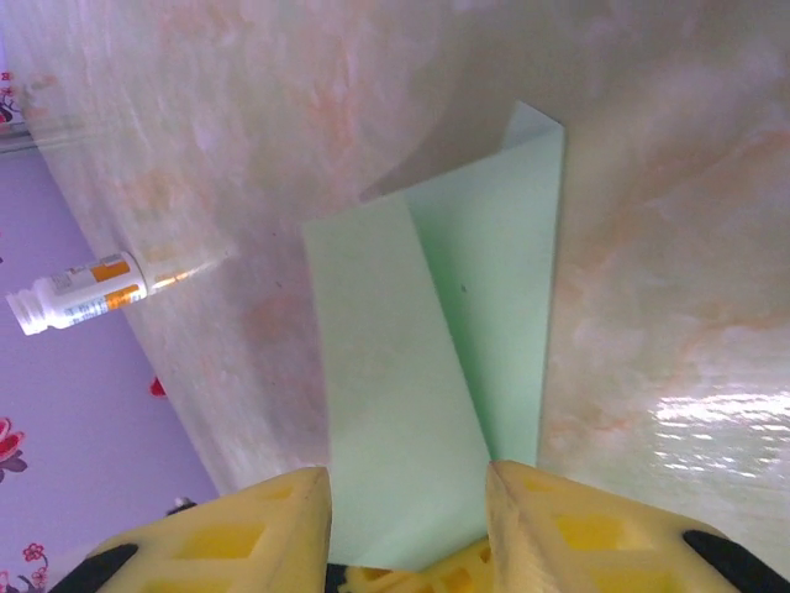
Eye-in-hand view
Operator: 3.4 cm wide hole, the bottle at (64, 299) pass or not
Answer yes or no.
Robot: no
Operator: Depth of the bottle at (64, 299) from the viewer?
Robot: roughly 43.5 cm
